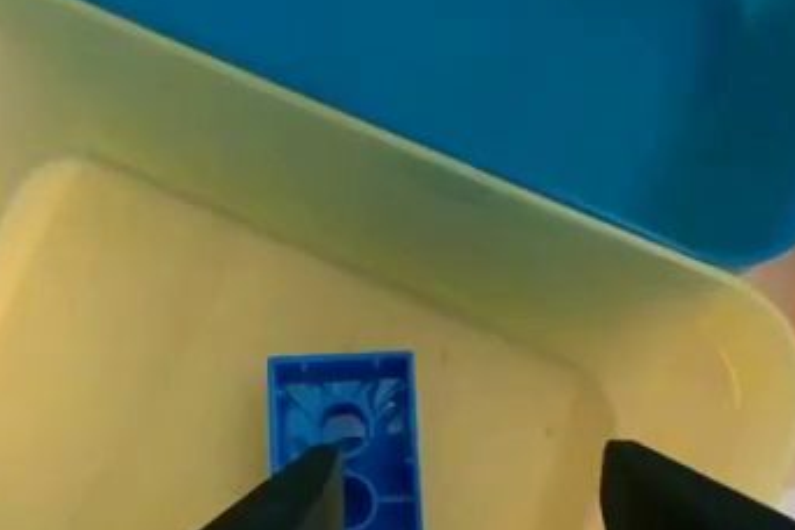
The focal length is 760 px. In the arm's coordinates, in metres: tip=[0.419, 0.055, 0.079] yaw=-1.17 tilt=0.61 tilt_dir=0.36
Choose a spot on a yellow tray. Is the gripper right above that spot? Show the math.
Yellow tray: pixel (119, 294)
Where the gripper would land: (430, 520)
Gap right in the picture ≈ -0.078 m
Gap up in the picture ≈ 0.055 m
Picture right, in the arm's axes = (cos(yaw), sin(yaw)) = (cos(-1.17), sin(-1.17)) = (0.390, -0.921)
Picture up, in the arm's axes = (-sin(yaw), cos(yaw)) = (0.921, 0.390)
Move = gap right * picture right + gap up * picture up = -0.078 * (0.390, -0.921) + 0.055 * (0.921, 0.390) = (0.020, 0.093) m
Target = tip + move = (0.419, 0.055) + (0.020, 0.093) = (0.439, 0.148) m
Distance to move = sqrt(0.020^2 + 0.093^2) = 0.095 m
Lined up (within 0.02 m)? 0.095 >= 0.02, so no
